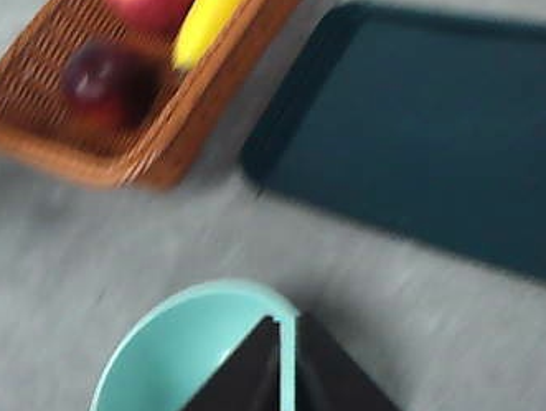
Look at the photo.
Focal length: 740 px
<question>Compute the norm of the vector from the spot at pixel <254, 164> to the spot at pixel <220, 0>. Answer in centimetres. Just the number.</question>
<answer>12.1</answer>
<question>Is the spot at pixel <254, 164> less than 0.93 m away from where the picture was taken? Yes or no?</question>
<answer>yes</answer>
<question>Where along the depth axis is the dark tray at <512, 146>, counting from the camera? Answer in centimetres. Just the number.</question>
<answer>41.7</answer>
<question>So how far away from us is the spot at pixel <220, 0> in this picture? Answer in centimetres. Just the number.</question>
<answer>51.2</answer>
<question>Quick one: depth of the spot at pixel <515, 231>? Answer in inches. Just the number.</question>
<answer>15.3</answer>
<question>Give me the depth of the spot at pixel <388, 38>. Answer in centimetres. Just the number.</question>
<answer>49.7</answer>
